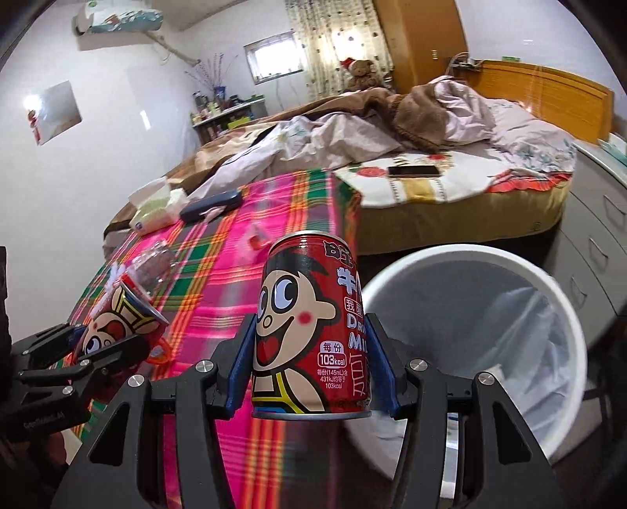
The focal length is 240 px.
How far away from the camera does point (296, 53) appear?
188.8 cm

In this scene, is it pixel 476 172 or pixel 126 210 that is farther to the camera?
pixel 126 210

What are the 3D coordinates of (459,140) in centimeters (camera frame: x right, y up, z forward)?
(54.7, 43.0, 66.6)

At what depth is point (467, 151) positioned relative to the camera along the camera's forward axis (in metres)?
0.676

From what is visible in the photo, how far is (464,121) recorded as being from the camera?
2.013 feet

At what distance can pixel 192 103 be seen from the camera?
6.638ft

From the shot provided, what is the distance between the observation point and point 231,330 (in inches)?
8.97

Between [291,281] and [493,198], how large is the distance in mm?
655

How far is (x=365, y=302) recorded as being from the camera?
20.6 centimetres

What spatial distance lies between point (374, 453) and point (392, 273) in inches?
6.26

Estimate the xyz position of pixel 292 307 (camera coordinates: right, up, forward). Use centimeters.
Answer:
(-0.6, -1.8, 9.1)

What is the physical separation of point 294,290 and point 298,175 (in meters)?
0.418

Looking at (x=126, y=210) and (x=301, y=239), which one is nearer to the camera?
(x=301, y=239)

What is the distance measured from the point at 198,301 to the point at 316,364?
0.237 m

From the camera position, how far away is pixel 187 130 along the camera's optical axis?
200.7 centimetres

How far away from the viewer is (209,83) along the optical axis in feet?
6.725

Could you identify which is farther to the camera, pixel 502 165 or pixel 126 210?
pixel 126 210

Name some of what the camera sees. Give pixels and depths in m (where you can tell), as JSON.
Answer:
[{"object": "phone", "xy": [412, 170], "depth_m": 0.628}, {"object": "white bin", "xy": [564, 313]}]
